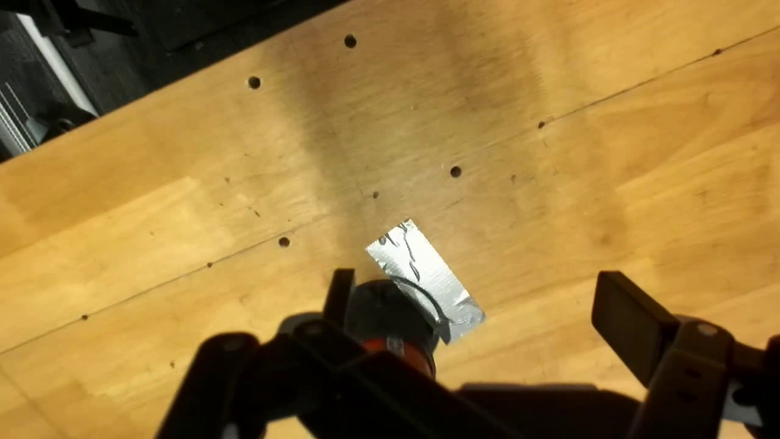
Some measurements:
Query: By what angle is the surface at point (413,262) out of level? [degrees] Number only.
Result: 1
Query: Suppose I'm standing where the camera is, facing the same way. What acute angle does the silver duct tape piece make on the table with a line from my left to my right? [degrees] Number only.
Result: 53
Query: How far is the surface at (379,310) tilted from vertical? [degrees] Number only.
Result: 6
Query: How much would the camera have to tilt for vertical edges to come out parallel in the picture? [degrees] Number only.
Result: 71
